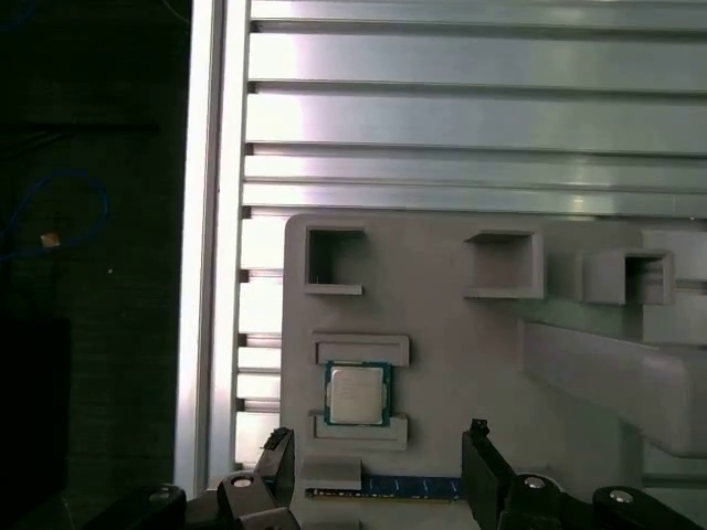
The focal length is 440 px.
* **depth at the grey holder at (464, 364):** 263mm
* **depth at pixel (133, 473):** 1120mm
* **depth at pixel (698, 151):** 272mm
